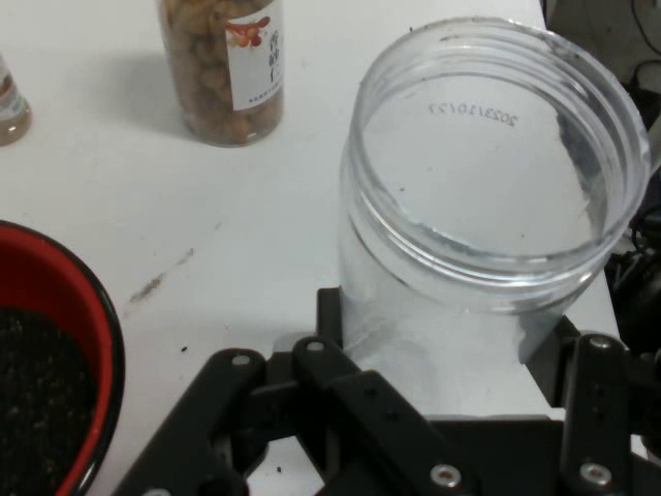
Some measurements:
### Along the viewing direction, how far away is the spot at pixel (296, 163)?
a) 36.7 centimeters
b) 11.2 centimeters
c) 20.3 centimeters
a

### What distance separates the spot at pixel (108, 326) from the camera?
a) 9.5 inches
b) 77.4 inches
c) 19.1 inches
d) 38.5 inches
a

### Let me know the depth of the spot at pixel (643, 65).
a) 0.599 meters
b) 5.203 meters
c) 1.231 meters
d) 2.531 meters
c

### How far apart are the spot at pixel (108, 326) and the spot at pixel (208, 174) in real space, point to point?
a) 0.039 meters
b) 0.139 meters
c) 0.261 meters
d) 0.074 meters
b

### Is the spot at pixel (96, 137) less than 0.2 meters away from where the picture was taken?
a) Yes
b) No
b

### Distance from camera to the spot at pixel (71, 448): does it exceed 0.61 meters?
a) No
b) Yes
a

